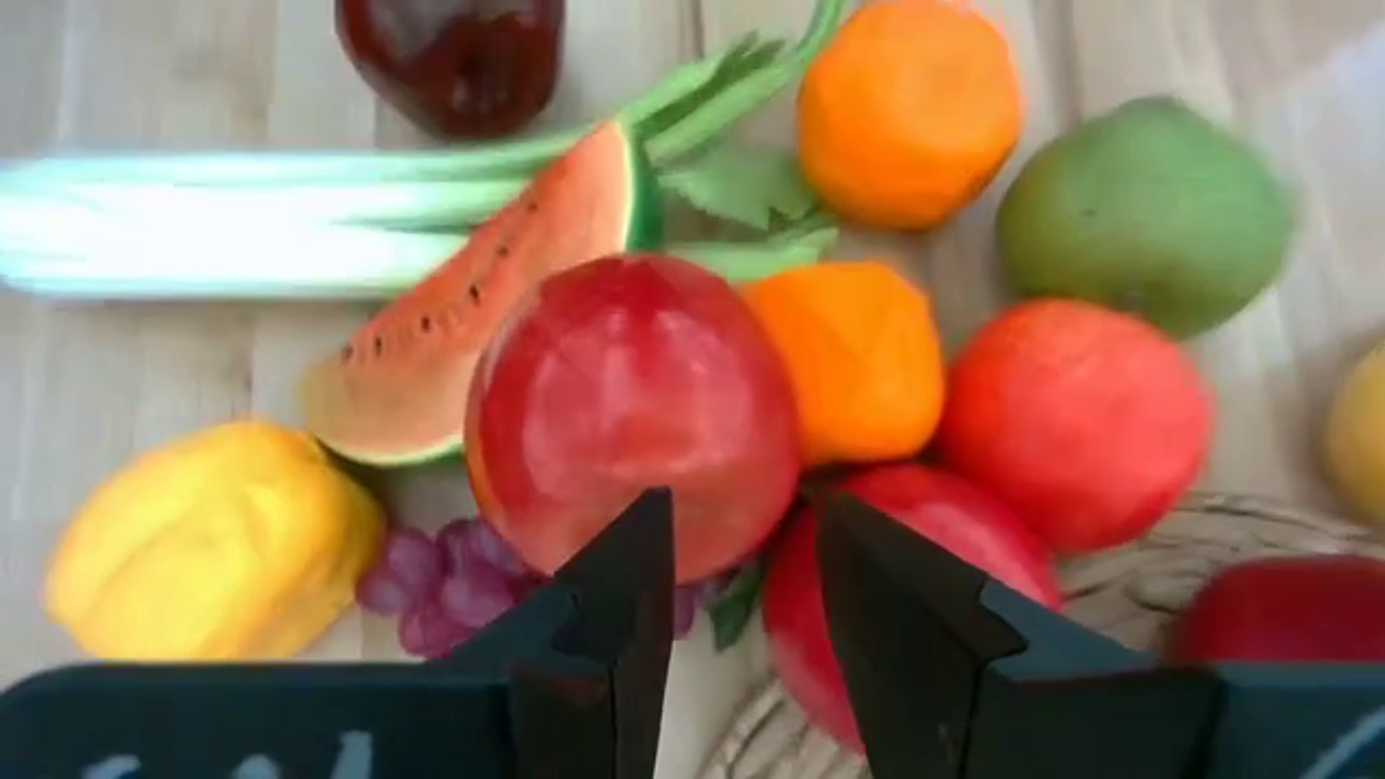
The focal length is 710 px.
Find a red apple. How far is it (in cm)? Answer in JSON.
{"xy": [632, 392], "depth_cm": 14.2}
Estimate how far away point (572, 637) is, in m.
0.062
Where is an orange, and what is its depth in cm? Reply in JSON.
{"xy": [912, 107], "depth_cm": 21.5}
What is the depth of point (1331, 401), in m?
0.248
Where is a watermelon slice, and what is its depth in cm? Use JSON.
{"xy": [381, 390], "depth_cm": 22.8}
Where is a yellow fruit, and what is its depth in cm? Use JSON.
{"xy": [219, 544], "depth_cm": 19.1}
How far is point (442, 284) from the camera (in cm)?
22.7
